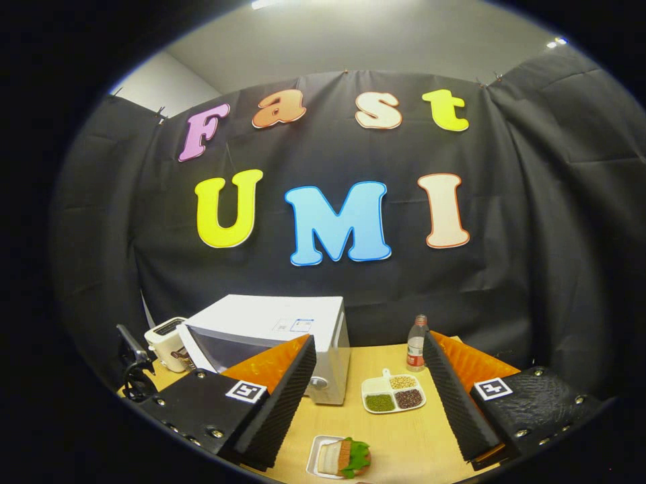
**Question:** Say the depth of the spot at pixel (280, 109). Reply in plain English.
**Answer:** 0.689 m from the camera.

**Question:** Pick the nearer of the spot at pixel (493, 229) and the spot at pixel (247, 316). Reply in plain English.
**Answer:** Looks like the spot at pixel (247, 316).

**Question:** How far away does the spot at pixel (323, 398) sit from the point where this was shot? Reply in plain English.
**Answer:** I'd say 0.380 m.

**Question:** Tell me the distance from the viewpoint to the spot at pixel (291, 265). Reply in plain English.
**Answer:** 0.733 m, roughly.

**Question:** Give me the range from the camera to the spot at pixel (482, 273). Reply in plain English.
**Answer:** Looks like 0.617 m.

**Question:** Depth estimate for the spot at pixel (479, 214), please. Reply in plain English.
**Answer:** Roughly 0.626 m.

**Question:** Find the distance between the spot at pixel (247, 316) and the spot at pixel (493, 229). Reply in plain English.
**Answer:** ~0.874 m

